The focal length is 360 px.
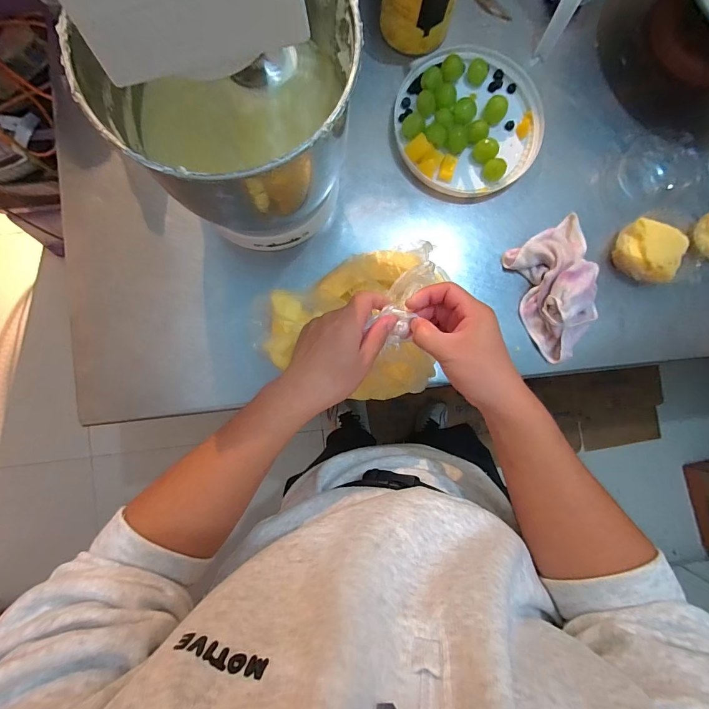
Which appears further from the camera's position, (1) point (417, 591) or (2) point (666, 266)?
(2) point (666, 266)

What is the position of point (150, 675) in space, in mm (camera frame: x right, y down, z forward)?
(-101, 158, 178)

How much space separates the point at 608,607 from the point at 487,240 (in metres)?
0.426

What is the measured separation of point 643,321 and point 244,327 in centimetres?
57.8

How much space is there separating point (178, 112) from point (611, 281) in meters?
0.581

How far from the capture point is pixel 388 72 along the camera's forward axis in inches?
19.42

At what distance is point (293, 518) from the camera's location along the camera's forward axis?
13.74 inches

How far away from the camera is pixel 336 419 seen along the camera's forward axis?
48.88 inches

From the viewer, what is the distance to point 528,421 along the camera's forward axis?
28.5 centimetres

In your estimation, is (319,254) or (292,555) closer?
(292,555)

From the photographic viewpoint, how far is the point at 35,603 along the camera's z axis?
9.06 inches

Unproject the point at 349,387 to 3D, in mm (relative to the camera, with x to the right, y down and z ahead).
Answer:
(-5, 29, 318)

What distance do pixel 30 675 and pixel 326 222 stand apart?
49.7 centimetres

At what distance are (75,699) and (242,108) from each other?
49.9 centimetres

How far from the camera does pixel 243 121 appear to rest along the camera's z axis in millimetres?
409

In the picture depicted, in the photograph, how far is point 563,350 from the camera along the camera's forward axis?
0.494 meters

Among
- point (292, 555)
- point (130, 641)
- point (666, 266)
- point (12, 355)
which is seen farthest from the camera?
point (12, 355)

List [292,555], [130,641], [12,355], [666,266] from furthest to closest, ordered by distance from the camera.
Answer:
[12,355], [666,266], [292,555], [130,641]

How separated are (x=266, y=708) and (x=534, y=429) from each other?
0.240 meters

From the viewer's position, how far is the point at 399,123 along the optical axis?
1.654ft

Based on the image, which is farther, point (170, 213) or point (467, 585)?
point (170, 213)

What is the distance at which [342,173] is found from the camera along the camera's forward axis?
1.677 feet

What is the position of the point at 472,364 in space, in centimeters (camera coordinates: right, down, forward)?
(9.6, 0.8, 29.5)
